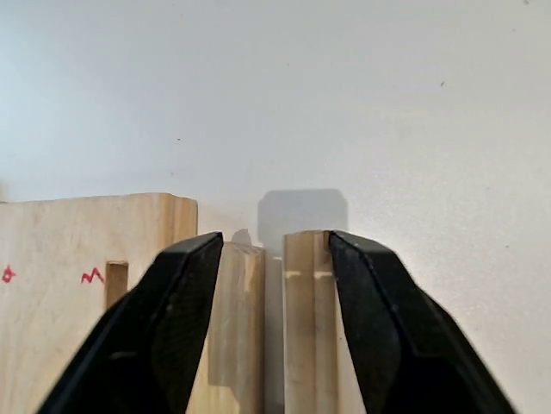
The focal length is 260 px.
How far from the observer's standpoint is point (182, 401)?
0.069 metres

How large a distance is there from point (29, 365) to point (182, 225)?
10.8 centimetres

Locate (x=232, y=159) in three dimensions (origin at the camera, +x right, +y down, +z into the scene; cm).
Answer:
(-2.4, -3.5, 14.7)

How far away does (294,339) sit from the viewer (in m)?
0.105

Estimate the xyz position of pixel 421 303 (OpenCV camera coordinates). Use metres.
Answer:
(0.034, 0.018, 0.060)

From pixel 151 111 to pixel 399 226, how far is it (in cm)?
15.9

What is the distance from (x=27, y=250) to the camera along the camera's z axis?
0.469 ft

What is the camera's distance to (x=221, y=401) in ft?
0.364

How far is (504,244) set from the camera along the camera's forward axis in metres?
0.112

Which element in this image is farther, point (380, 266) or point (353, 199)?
point (353, 199)

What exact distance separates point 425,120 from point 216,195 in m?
0.112

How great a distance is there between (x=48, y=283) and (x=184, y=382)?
0.116 meters

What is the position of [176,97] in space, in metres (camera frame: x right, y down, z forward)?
(-0.061, -0.077, 0.160)

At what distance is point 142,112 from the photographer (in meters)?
0.166

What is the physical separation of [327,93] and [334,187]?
0.164 feet

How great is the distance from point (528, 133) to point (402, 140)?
5.1cm

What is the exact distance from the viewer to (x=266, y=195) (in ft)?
0.459

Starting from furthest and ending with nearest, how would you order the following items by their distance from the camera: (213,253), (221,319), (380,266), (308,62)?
1. (308,62)
2. (221,319)
3. (213,253)
4. (380,266)

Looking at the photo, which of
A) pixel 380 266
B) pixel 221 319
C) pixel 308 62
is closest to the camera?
pixel 380 266

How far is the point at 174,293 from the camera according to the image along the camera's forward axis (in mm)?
63

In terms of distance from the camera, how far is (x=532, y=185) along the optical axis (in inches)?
4.37

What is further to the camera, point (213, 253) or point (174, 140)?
point (174, 140)

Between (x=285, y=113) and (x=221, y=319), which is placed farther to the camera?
(x=285, y=113)
